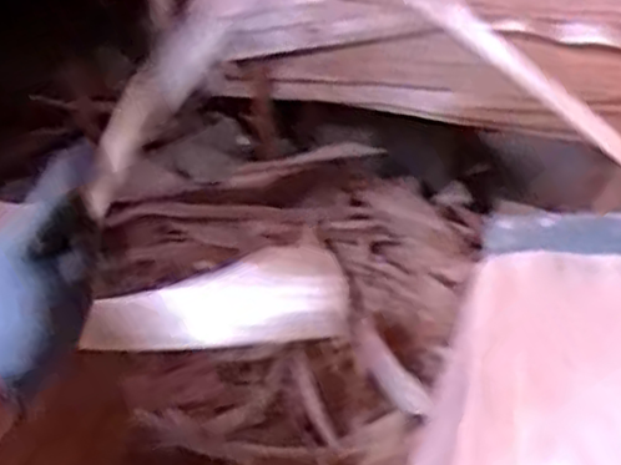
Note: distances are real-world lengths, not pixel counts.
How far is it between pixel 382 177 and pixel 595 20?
0.716 m

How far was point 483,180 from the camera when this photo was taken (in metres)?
2.204

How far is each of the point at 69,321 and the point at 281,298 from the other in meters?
0.210

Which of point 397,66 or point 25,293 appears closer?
point 25,293

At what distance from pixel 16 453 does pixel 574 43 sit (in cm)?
116.3

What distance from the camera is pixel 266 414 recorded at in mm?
1664

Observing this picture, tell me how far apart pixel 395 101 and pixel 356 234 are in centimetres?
33.2

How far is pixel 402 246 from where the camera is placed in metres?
1.955

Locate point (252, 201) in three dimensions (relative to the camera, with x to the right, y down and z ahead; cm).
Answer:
(-12.7, -6.7, 201.6)

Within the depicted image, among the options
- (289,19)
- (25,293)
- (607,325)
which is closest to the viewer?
(25,293)

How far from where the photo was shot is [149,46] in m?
1.870

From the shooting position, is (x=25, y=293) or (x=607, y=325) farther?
(x=607, y=325)

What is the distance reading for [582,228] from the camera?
927 mm

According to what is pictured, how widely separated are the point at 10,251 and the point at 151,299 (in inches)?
8.15

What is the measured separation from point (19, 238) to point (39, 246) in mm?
12

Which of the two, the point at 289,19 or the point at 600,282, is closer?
the point at 600,282

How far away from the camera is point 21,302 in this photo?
0.543 m

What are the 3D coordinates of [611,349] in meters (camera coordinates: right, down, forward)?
(0.274, 0.105, 0.748)

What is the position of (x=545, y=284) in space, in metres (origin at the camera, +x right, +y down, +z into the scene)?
(0.225, 0.049, 0.801)

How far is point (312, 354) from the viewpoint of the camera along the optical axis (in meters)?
1.786

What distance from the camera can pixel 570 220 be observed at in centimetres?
93.6

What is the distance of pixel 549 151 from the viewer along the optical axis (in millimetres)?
2121

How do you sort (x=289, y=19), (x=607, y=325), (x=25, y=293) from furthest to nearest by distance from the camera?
(x=289, y=19), (x=607, y=325), (x=25, y=293)
